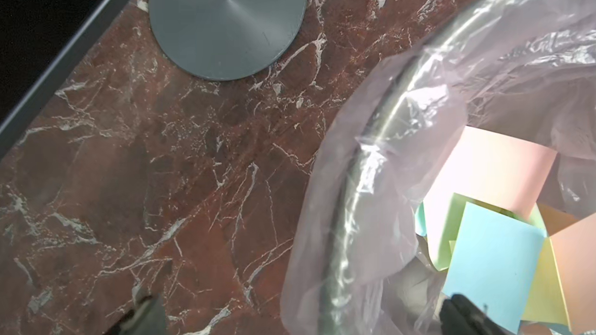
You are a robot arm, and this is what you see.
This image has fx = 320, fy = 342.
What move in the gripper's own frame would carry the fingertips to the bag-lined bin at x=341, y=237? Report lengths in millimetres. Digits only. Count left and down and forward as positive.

(-11, -19, 7)

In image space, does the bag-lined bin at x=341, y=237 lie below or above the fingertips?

above

